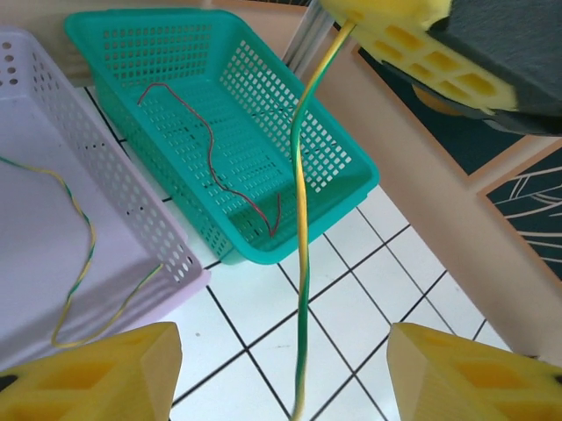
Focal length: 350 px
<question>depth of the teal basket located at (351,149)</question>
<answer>48.6 centimetres.</answer>
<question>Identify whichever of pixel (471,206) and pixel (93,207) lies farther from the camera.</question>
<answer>Pixel (471,206).</answer>
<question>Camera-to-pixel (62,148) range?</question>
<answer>39.7 centimetres.</answer>
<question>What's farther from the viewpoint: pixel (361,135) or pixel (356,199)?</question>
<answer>Pixel (361,135).</answer>
